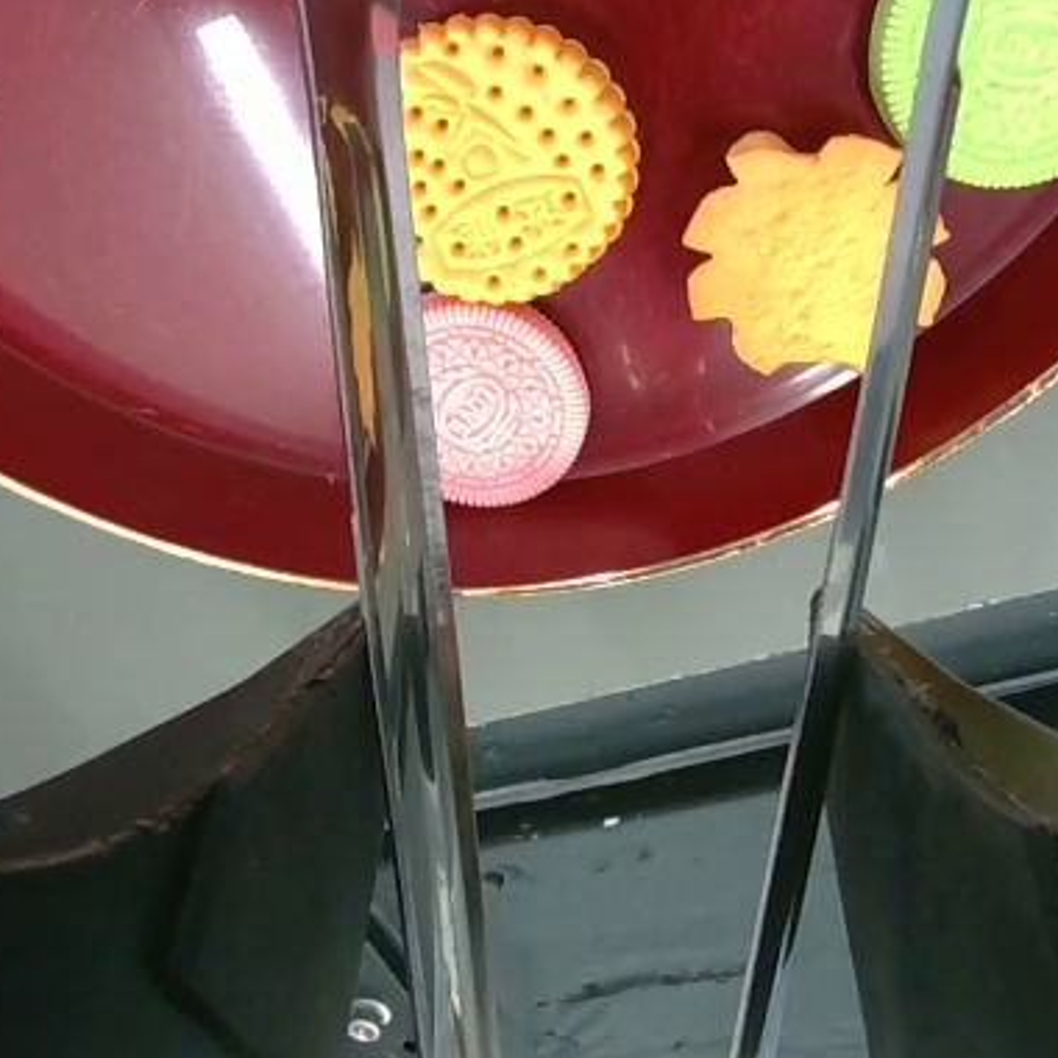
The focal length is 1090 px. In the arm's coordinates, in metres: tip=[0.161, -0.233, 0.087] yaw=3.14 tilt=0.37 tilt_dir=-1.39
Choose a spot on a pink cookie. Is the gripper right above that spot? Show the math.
Pink cookie: at (510, 388)
Where the gripper would land: (633, 398)
Gap right in the image ~ -0.023 m
Gap up in the image ~ 0.005 m
Image right, in the arm's axes = (cos(yaw), sin(yaw)) = (cos(3.14), sin(3.14)) = (-1.000, 0.002)
Image up, in the arm's axes = (-sin(yaw), cos(yaw)) = (-0.002, -1.000)
Move = gap right * image right + gap up * image up = -0.023 * (-1.000, 0.002) + 0.005 * (-0.002, -1.000) = (0.023, -0.005) m
New position = tip + move = (0.161, -0.233) + (0.023, -0.005) = (0.184, -0.238) m
Distance to move = sqrt(0.023**2 + (-0.005)**2) = 0.024 m
Lined up (within 0.02 m)? 0.024 >= 0.02, so no
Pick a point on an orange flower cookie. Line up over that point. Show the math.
Orange flower cookie: at (522, 132)
Where the gripper would land: (633, 398)
Gap right in the image ~ -0.018 m
Gap up in the image ~ 0.054 m
Image right, in the arm's axes = (cos(yaw), sin(yaw)) = (cos(3.14), sin(3.14)) = (-1.000, 0.002)
Image up, in the arm's axes = (-sin(yaw), cos(yaw)) = (-0.002, -1.000)
Move = gap right * image right + gap up * image up = -0.018 * (-1.000, 0.002) + 0.054 * (-0.002, -1.000) = (0.018, -0.054) m
New position = tip + move = (0.161, -0.233) + (0.018, -0.054) = (0.179, -0.287) m
Distance to move = sqrt(0.018**2 + (-0.054)**2) = 0.057 m
Lined up before the move (within 0.02 m)? 0.057 >= 0.02, so no
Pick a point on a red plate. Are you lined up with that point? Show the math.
Red plate: at (15, 199)
Where the gripper would land: (633, 398)
Gap right in the image ~ -0.118 m
Gap up in the image ~ 0.039 m
Image right, in the arm's axes = (cos(yaw), sin(yaw)) = (cos(3.14), sin(3.14)) = (-1.000, 0.002)
Image up, in the arm's axes = (-sin(yaw), cos(yaw)) = (-0.002, -1.000)
Move = gap right * image right + gap up * image up = -0.118 * (-1.000, 0.002) + 0.039 * (-0.002, -1.000) = (0.118, -0.039) m
New position = tip + move = (0.161, -0.233) + (0.118, -0.039) = (0.279, -0.272) m
Distance to move = sqrt(0.118**2 + (-0.039)**2) = 0.124 m
Lined up (within 0.02 m)? 0.124 >= 0.02, so no
